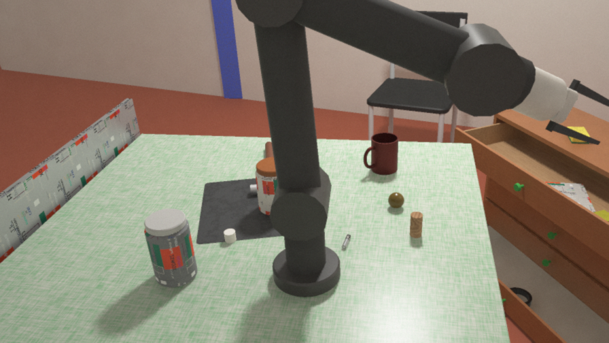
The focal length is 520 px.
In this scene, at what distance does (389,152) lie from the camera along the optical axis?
141.6cm

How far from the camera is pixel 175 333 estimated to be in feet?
3.180

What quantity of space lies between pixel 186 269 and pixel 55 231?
0.437 meters

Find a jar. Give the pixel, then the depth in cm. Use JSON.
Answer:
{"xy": [170, 248], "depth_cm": 103.1}

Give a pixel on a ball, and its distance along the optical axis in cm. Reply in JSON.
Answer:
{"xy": [395, 200], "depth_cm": 127.5}

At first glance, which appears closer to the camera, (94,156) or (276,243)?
(276,243)

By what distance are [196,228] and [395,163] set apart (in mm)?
566

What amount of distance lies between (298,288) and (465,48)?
0.553 metres

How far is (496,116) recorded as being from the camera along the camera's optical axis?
211.0cm

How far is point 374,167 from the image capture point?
1449 millimetres

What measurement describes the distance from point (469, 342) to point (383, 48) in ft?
1.729

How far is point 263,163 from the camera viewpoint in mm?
1275

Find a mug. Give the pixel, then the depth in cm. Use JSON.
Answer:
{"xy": [383, 154], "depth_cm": 141.9}

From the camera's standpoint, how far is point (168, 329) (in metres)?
0.979

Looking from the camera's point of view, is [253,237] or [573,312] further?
[573,312]

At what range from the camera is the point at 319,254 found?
1.031 m

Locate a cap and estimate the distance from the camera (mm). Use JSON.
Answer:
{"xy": [230, 235], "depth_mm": 1198}

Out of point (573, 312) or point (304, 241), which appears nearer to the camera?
point (304, 241)

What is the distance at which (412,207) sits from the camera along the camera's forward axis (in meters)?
1.299

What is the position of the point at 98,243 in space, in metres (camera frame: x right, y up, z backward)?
(-0.485, -0.171, -1.236)

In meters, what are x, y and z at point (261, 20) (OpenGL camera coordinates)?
(-0.065, 0.228, -0.791)
